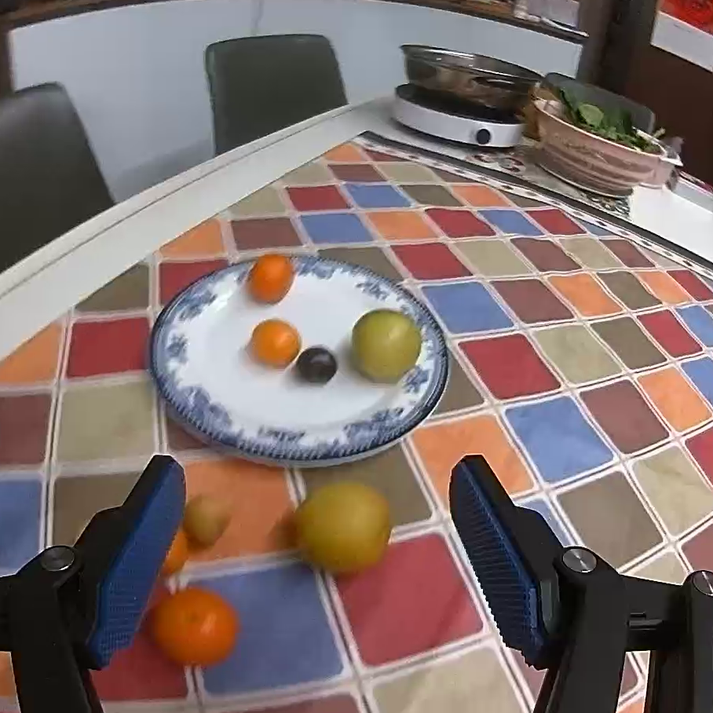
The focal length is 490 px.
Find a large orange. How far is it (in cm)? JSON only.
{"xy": [194, 626], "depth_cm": 18.1}
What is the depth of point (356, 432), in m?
0.30
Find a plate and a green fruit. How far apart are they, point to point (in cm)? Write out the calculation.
Plate: pixel (264, 413), depth ~ 31.3 cm
Green fruit: pixel (342, 519), depth ~ 21.7 cm
Gap in the image plane ~ 5.9 cm
Depth gap = 31.3 - 21.7 = 9.6 cm
Total distance = sqrt(gap in the image plane**2 + depth gap**2) = sqrt(5.9**2 + 9.6**2) = 11.3 cm
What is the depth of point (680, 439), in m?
0.31
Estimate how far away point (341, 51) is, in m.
1.62
